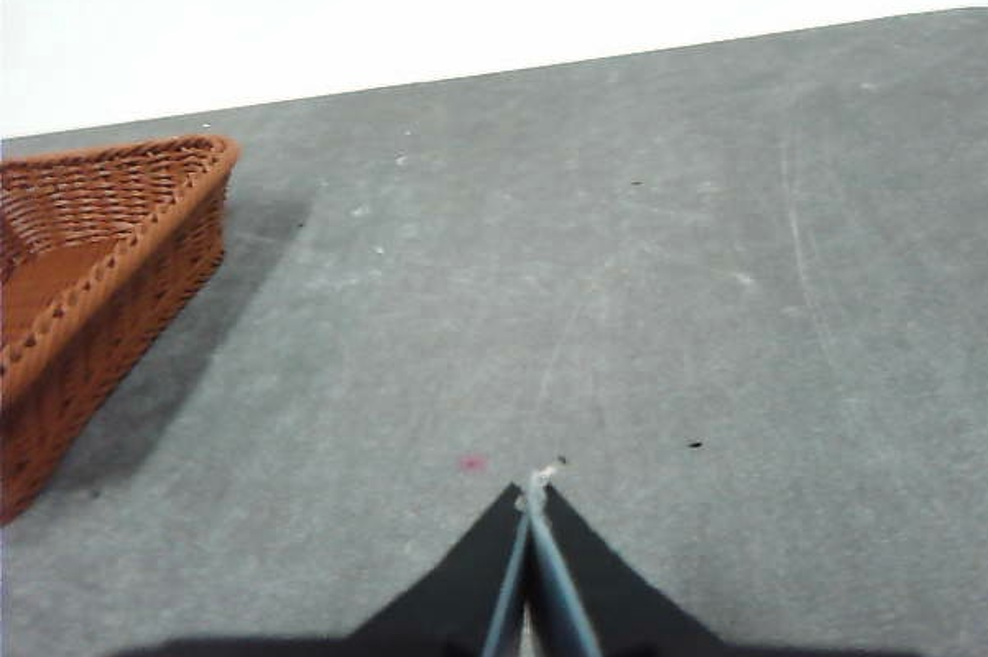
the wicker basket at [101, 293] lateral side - left
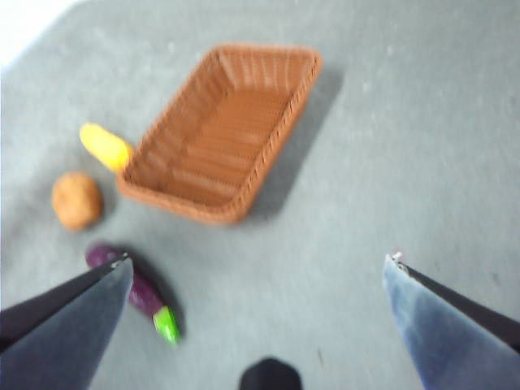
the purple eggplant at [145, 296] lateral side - left
